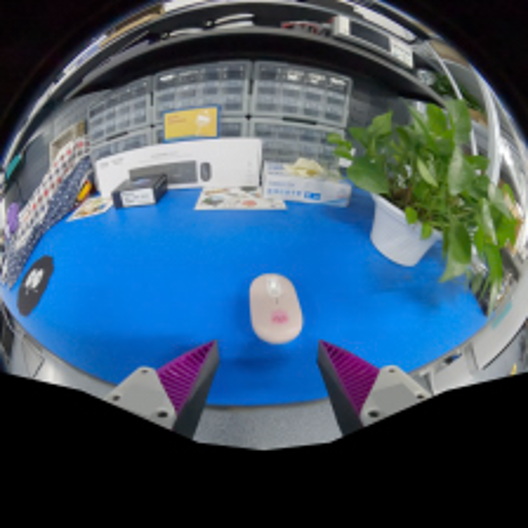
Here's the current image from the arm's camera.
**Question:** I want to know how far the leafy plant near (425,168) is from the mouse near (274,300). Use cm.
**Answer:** ~26.5 cm.

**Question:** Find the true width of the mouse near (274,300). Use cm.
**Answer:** ~5.7 cm.

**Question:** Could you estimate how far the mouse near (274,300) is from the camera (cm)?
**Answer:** ~23.6 cm.

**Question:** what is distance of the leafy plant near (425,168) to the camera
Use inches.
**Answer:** ~7.1 in.

